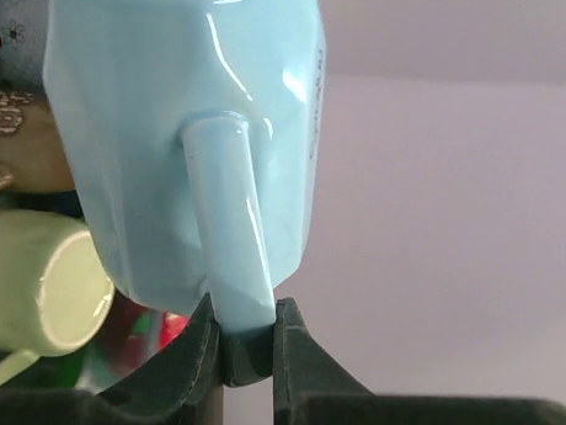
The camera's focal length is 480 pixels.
(1) What is the distance between the camera and the pale green mug at (12, 281)?
Solution: 10 inches.
(2) camera to the light blue mug at (185, 63) distance pls
Solution: 4 inches.
